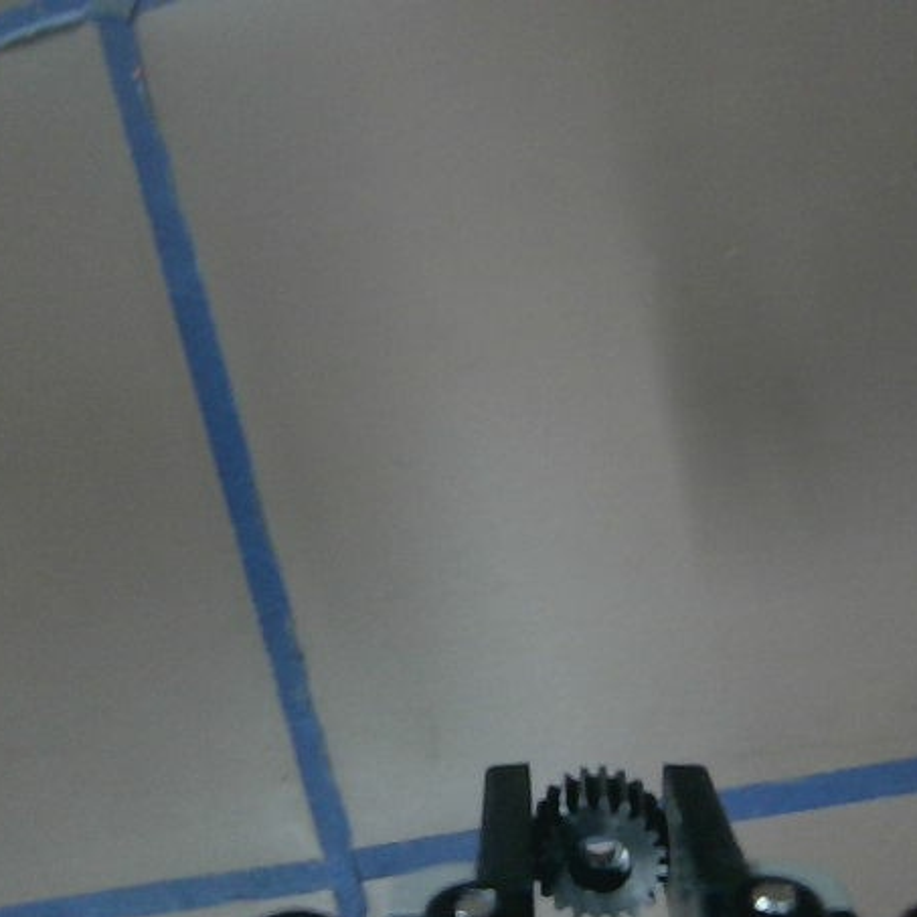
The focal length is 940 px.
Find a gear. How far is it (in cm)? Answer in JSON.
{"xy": [600, 824], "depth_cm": 14.2}
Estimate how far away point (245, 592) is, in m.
0.255
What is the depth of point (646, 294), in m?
0.234
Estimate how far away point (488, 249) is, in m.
0.236
